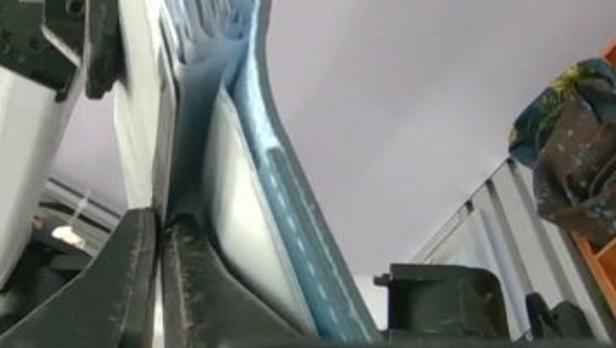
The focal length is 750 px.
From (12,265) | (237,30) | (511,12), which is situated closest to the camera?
(237,30)

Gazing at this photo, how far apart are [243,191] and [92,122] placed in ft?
2.153

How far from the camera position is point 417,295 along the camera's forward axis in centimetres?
45.9

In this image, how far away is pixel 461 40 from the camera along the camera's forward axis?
0.700m

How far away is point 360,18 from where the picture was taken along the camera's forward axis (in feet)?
2.258

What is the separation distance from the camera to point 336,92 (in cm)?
72.8

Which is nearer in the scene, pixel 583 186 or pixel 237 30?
pixel 237 30

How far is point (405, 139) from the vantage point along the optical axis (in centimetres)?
75.3

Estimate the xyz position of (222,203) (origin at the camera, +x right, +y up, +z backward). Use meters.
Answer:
(-0.014, -0.005, -0.121)

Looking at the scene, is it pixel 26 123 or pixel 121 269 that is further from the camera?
pixel 26 123

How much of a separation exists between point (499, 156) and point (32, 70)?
1.698 ft

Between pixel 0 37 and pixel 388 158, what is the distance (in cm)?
48.4

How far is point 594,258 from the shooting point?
499mm

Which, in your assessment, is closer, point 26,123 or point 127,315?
point 127,315

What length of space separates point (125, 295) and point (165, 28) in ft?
0.136

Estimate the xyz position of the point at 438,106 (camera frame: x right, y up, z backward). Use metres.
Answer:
(0.118, 0.064, -0.734)

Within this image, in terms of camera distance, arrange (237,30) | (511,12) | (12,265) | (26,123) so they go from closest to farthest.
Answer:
1. (237,30)
2. (26,123)
3. (12,265)
4. (511,12)

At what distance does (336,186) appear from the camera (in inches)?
30.81

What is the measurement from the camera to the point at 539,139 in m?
0.601

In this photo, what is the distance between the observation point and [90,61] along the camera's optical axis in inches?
6.21

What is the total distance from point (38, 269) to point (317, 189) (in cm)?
36.1

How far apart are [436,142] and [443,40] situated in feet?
0.346

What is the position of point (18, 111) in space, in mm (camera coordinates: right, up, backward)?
(-150, 32, -370)
